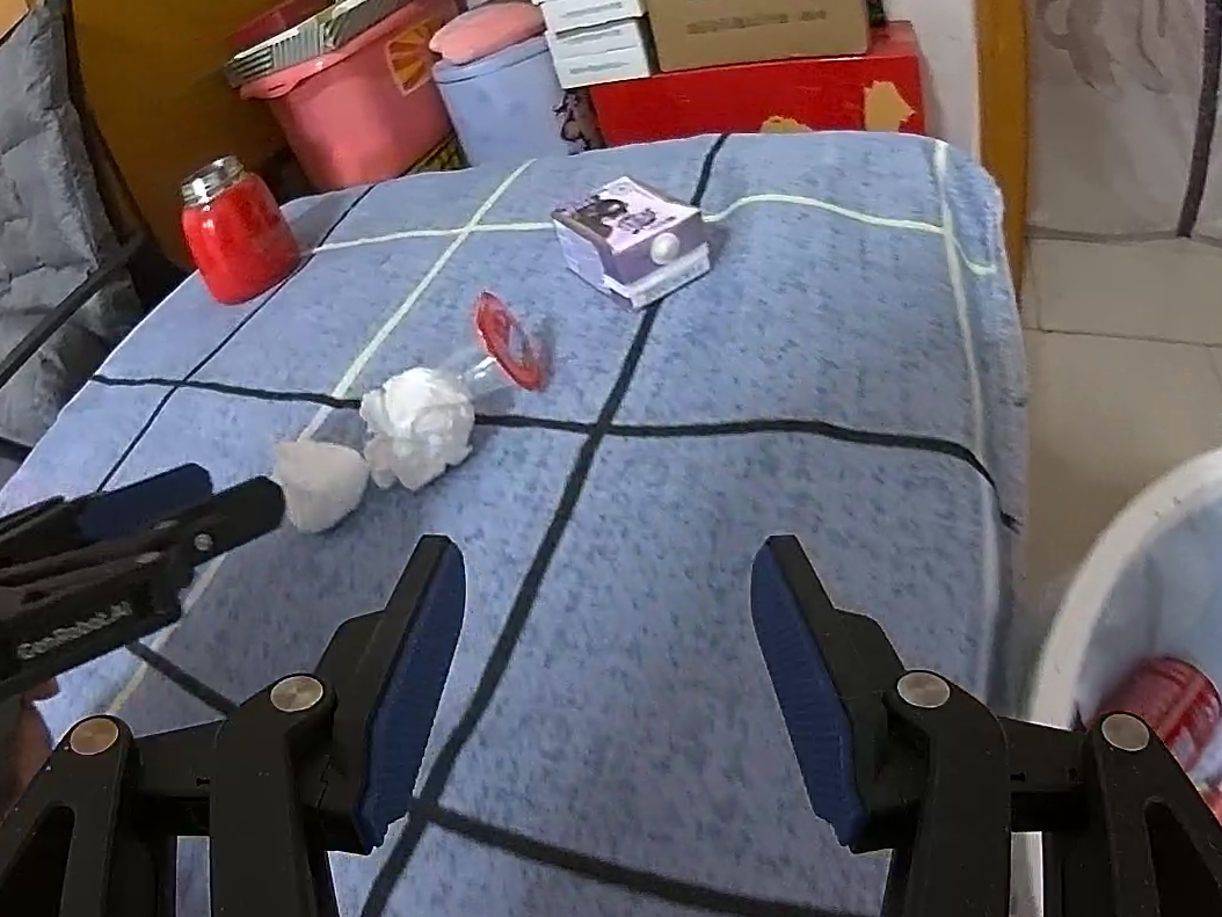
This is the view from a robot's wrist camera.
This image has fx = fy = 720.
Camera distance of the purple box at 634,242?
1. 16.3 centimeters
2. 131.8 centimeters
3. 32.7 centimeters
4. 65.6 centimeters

3

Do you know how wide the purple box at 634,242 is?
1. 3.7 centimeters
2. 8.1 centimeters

2

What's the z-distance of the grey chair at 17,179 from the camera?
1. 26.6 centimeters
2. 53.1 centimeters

2

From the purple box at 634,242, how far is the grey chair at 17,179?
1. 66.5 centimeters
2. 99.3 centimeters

1

